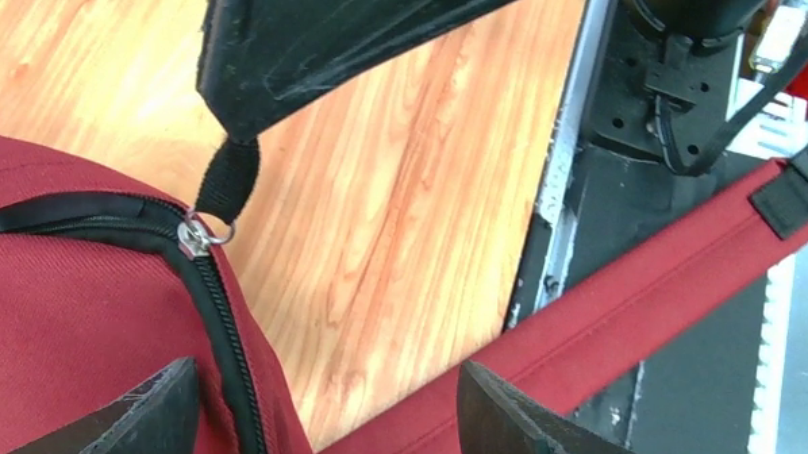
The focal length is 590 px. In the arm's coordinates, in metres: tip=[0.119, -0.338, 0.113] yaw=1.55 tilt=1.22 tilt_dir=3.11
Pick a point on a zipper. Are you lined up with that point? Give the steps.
Zipper: at (226, 333)
Spot straight below the gripper: (316, 426)
Offset right in the picture ≈ -0.025 m
Offset up in the picture ≈ 0.009 m
Picture right, in the arm's axes = (cos(yaw), sin(yaw)) = (cos(1.55), sin(1.55)) = (0.021, 1.000)
Picture up, in the arm's axes = (-sin(yaw), cos(yaw)) = (-1.000, 0.021)
Move = offset right * picture right + offset up * picture up = -0.025 * (0.021, 1.000) + 0.009 * (-1.000, 0.021) = (-0.010, -0.025) m
Target = tip + move = (0.119, -0.338) + (-0.010, -0.025) = (0.109, -0.363) m
Length of the move = sqrt((-0.010)^2 + (-0.025)^2) = 0.027 m
Lined up (within 0.02 m)? 0.027 >= 0.02, so no
